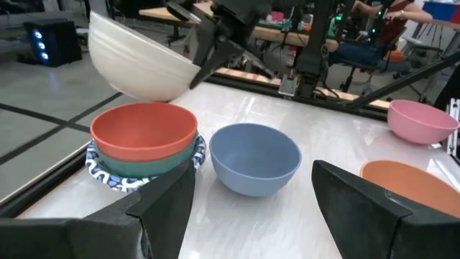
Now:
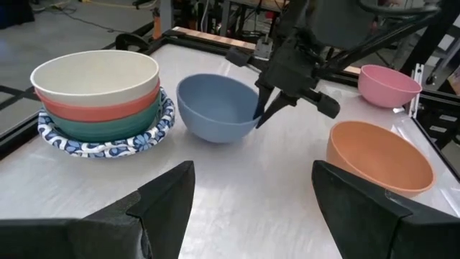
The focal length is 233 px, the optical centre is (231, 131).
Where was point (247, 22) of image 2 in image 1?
[272, 55]
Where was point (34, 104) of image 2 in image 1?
[76, 134]
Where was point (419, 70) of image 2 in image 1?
[455, 105]
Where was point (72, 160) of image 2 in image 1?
[113, 194]
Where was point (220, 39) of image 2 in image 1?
[246, 75]
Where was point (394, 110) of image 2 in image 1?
[431, 146]
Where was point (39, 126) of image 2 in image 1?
[87, 160]
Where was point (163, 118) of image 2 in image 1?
[195, 155]
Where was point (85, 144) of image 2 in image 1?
[125, 180]
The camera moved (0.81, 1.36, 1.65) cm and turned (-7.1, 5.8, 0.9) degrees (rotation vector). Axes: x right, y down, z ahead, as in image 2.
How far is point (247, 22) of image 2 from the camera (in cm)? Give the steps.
Match in image 1: (272, 55)
Lens distortion: small
Without the rotation = (272, 55) rotated by (7.1, -5.8, -0.9) degrees = (248, 22)
Disparity in x = 248 - 247 = 1 px, too small to triangulate
Estimated depth ~ 287.3 cm
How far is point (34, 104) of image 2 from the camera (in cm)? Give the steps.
Match in image 1: (76, 134)
Lens distortion: small
Without the rotation = (76, 134) rotated by (7.1, -5.8, -0.9) degrees = (38, 107)
Disparity in x = 38 - 34 = 4 px, too small to triangulate
Estimated depth ~ 162.9 cm
